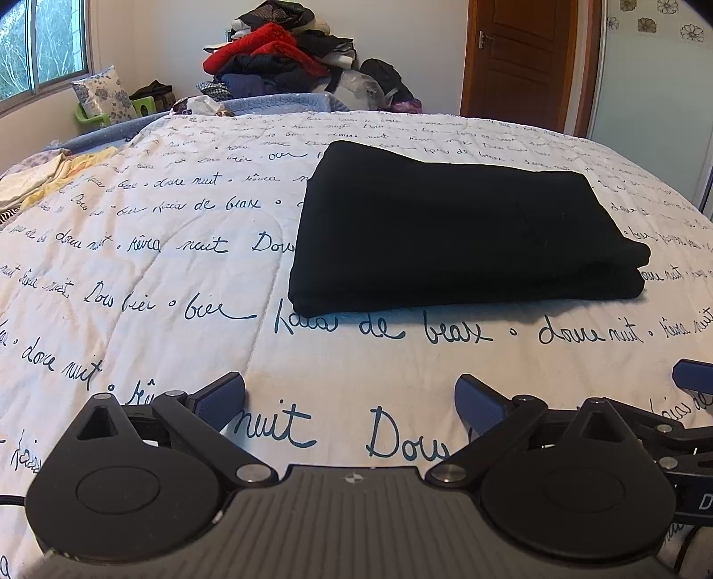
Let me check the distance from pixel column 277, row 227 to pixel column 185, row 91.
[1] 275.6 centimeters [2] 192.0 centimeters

[1]

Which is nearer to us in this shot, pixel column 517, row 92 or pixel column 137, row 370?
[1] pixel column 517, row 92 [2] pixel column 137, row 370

[2]

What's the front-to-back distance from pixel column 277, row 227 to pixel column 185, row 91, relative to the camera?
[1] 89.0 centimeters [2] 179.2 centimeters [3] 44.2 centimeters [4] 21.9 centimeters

[2]

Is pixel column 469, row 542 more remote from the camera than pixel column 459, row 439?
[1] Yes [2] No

[2]

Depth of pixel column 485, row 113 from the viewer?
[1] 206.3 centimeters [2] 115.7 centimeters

[1]

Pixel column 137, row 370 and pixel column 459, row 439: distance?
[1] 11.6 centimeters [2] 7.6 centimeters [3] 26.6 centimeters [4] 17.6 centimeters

[4]

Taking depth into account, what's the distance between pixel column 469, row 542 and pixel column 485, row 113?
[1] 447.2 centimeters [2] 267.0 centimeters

[2]

